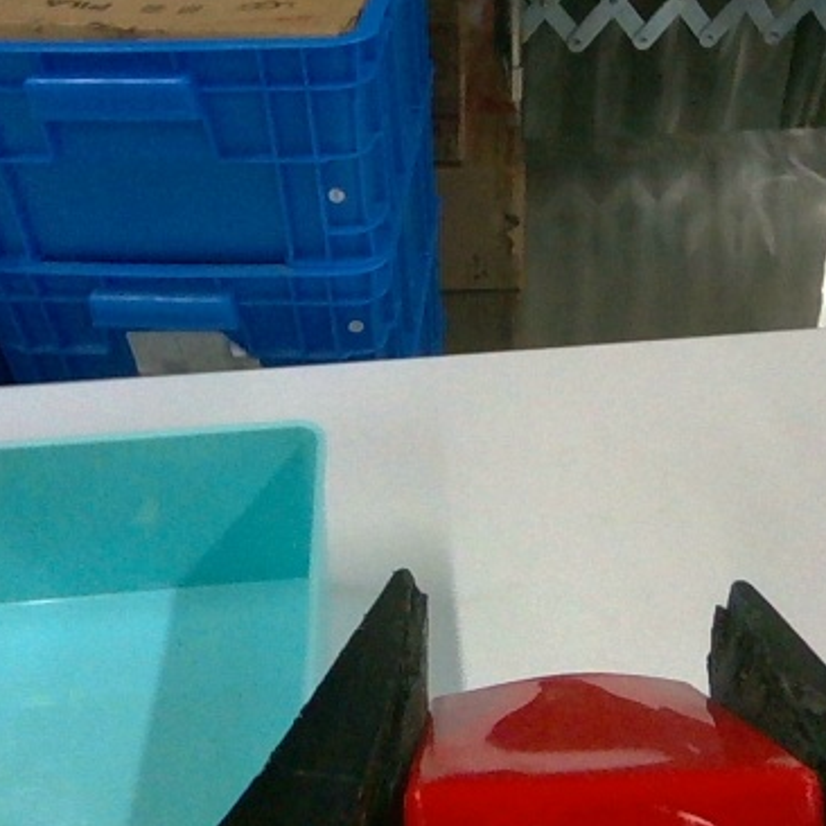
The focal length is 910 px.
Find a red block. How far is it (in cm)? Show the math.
Location: (614, 761)
Edges: (420, 759), (795, 759)
Size in pixels = 795 − 420 = 375 px
Real size ≈ 2.9 cm
Distance from the camera = focal length × real size ÷ size in pixels = 910 × 2.9 ÷ 375 = 7.0 cm
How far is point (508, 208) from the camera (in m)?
1.076
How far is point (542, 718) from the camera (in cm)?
7.8
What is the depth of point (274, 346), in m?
0.665
